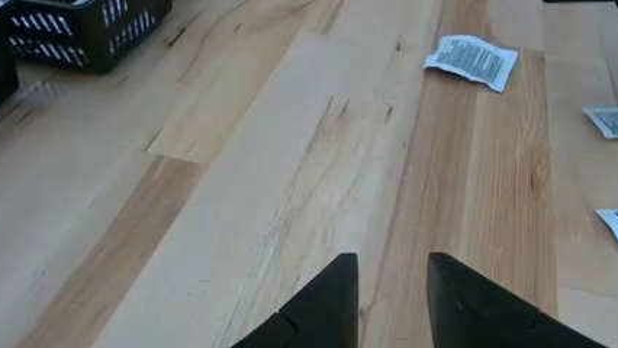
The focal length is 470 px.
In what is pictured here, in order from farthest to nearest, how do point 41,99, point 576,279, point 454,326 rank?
point 41,99
point 576,279
point 454,326

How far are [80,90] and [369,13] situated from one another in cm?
21.3

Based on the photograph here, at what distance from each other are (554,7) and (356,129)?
237 mm

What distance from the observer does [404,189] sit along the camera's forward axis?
9.41 inches

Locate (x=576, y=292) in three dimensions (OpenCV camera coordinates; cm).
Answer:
(11.7, 5.2, 19.3)

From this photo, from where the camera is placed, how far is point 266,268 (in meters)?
0.208

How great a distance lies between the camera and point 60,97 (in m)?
0.299

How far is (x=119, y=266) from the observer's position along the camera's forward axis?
0.696 feet

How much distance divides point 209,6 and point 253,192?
20.3cm

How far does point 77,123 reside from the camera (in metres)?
0.282

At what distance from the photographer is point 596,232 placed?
0.705ft

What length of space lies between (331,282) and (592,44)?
34.7 cm

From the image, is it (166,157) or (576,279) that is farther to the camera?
(166,157)

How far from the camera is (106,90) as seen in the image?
0.996 feet

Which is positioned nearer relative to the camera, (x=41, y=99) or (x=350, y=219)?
(x=350, y=219)

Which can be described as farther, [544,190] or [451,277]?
[544,190]

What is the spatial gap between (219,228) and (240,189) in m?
0.026

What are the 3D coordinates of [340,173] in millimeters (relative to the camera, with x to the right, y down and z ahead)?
(17, 0, 249)

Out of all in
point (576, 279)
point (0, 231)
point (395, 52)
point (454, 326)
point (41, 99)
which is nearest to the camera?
point (454, 326)

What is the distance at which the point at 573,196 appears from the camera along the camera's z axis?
0.232m

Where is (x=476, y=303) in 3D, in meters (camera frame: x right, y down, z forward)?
(0.028, 0.022, 0.075)

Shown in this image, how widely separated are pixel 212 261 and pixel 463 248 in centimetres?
11.4

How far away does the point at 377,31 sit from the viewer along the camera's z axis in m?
0.353
